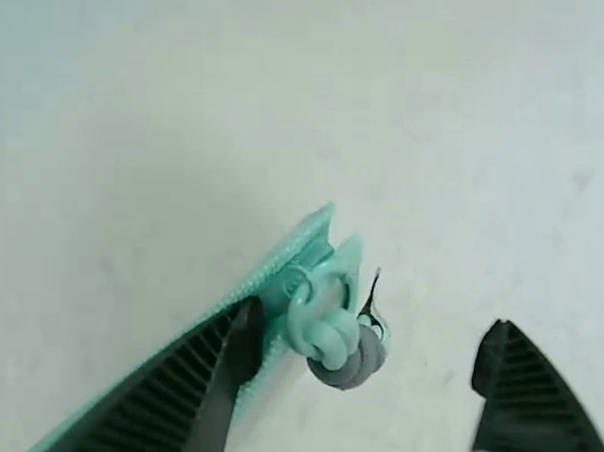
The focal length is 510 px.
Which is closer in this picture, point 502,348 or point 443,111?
point 502,348

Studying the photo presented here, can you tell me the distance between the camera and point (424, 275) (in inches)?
11.06

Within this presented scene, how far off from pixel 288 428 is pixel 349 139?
16.4 cm

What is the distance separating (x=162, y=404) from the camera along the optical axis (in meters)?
0.09

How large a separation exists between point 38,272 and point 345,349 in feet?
0.80

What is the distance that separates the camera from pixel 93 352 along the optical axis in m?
0.30

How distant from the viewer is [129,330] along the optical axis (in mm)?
298

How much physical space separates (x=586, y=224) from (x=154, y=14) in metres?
0.28

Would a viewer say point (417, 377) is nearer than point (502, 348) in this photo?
No

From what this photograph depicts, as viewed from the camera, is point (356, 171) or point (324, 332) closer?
point (324, 332)

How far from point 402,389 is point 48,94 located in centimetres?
27.6

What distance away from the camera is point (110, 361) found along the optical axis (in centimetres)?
29.7

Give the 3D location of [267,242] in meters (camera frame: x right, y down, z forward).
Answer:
(-0.020, 0.009, 0.293)

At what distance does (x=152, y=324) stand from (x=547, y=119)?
24.8 cm

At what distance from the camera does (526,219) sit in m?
0.28

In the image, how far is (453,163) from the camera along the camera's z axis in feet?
0.94

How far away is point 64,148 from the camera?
31.6 cm

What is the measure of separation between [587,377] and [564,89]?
0.15 metres

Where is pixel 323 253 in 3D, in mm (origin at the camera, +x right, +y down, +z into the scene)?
(6, 8, 152)

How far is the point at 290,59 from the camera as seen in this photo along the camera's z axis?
0.30m

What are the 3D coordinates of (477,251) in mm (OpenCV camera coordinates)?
(95, 14, 280)
